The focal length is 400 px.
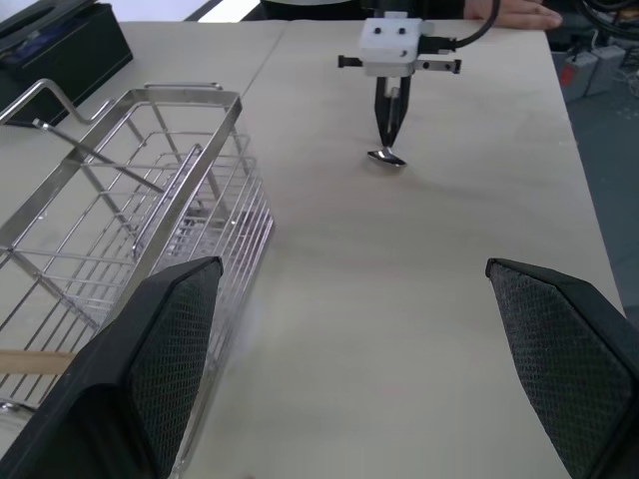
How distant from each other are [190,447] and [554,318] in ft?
0.826

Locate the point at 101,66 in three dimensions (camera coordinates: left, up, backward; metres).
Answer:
(0.347, 0.276, -0.617)

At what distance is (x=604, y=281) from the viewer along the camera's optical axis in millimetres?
297

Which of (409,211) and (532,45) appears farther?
(532,45)

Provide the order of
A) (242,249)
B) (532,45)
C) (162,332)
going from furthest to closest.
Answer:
(532,45)
(242,249)
(162,332)

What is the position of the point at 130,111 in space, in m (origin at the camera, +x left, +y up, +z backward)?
(0.141, 0.096, -0.290)

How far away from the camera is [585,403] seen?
6.6 cm

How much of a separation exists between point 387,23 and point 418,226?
0.170 meters

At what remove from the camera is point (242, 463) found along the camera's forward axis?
0.802 feet

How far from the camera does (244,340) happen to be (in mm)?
299

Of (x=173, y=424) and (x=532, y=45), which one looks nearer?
(x=173, y=424)

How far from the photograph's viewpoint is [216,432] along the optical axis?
0.259 meters

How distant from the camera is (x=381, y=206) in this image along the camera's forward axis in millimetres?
369

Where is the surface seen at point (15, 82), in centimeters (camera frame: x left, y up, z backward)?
(40.2, 20.9, -51.4)

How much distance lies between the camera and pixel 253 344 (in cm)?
29.6

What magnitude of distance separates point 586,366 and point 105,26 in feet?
2.492

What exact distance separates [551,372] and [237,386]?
0.240 m

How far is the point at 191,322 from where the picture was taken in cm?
8.0

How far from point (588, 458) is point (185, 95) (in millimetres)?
292

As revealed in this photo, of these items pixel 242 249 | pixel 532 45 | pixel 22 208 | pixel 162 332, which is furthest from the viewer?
pixel 532 45

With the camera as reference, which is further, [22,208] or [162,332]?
[22,208]

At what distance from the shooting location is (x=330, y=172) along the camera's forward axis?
1.333 feet
